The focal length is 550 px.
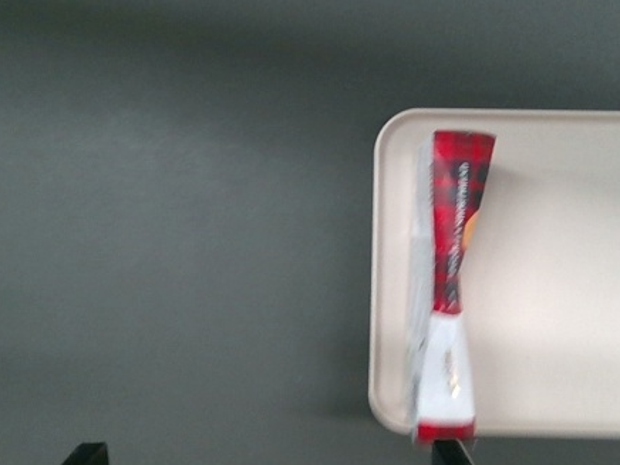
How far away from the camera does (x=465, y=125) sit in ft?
1.49

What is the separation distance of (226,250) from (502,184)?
0.766 feet

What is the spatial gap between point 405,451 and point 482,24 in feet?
1.18

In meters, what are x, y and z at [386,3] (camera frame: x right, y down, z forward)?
(0.062, -0.186, 0.461)

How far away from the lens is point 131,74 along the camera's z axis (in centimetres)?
46.7

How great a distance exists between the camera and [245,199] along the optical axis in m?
0.46

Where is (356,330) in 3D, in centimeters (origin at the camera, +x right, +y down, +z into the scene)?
(3.9, 8.3, 46.0)

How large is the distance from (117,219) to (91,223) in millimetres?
23

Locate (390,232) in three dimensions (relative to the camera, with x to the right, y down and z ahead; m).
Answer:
(0.066, 0.000, 0.456)

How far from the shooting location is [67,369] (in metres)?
0.47

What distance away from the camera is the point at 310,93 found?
462mm

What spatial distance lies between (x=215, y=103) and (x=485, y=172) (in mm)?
230

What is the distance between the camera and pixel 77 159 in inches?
18.43

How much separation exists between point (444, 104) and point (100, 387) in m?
0.38

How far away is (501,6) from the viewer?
0.46 meters

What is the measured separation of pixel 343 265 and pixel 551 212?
17.4 centimetres

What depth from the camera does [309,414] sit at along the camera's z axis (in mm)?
461

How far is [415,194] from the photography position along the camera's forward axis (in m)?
0.45
